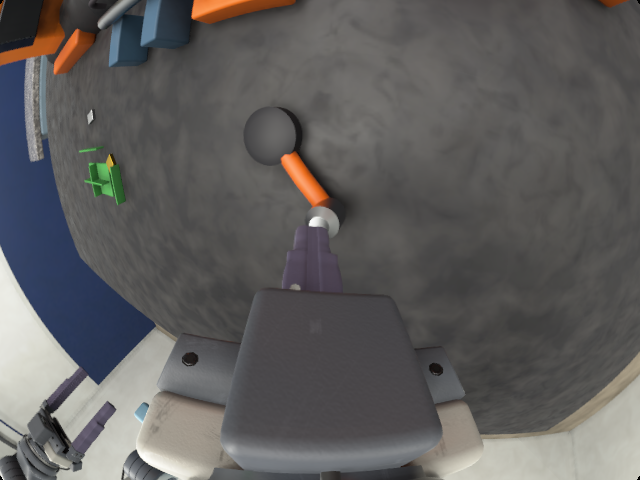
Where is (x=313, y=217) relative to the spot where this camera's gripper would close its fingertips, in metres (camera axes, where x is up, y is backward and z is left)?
(0.014, -0.010, -0.001)

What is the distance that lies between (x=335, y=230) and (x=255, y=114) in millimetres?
119

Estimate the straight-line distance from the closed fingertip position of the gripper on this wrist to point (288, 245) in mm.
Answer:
88

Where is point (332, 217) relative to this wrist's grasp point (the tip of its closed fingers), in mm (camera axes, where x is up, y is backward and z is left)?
(14, -9, -15)

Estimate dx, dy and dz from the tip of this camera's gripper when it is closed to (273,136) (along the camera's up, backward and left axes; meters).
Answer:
(0.082, -0.012, 0.032)

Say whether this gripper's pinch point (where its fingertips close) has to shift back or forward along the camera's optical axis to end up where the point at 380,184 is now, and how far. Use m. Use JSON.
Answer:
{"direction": "forward", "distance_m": 0.022}

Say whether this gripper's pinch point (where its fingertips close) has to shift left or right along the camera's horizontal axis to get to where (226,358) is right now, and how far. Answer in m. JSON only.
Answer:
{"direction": "left", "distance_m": 0.018}

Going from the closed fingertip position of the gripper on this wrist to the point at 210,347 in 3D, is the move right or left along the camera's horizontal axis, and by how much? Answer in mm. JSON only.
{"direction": "left", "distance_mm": 23}

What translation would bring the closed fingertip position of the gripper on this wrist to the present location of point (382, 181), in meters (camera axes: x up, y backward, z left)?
(0.046, -0.020, -0.057)

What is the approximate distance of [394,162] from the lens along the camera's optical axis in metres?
0.178

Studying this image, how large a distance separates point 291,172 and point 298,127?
0.039 metres

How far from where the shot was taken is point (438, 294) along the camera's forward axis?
0.715ft

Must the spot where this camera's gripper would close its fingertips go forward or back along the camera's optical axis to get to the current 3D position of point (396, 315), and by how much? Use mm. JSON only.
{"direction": "back", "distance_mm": 123}

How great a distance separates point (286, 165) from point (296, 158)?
10 mm

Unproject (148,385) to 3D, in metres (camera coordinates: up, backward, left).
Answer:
(-1.999, -2.262, 2.357)

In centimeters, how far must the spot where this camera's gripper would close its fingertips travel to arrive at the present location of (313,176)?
6.6

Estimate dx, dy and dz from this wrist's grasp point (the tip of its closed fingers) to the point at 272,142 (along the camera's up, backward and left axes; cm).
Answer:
(7.8, -1.5, 3.3)

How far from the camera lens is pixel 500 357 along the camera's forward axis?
0.226 m

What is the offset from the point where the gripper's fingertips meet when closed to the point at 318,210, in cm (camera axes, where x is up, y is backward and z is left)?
(2.0, -1.0, -0.5)

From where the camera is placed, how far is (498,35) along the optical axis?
0.316 feet
